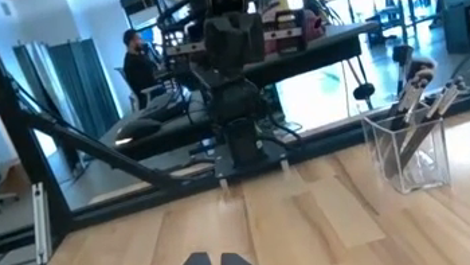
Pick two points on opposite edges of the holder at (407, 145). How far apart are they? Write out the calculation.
Real size ≈ 9.5 cm
Opposite edges: (402, 116), (412, 190)
Size in the image = √((412 - 402)² + (190 - 116)²) = 75 px
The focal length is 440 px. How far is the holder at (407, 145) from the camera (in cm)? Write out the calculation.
Distance = focal length × real size / size in the image = 440 × 9.5 / 75 = 55.7 cm
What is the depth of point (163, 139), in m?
1.084
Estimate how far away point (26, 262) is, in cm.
75.1
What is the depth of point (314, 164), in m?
0.699
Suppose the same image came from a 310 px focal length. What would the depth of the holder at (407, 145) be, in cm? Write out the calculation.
Distance = focal length × real size / size in the image = 310 × 9.5 / 75 = 39.3 cm
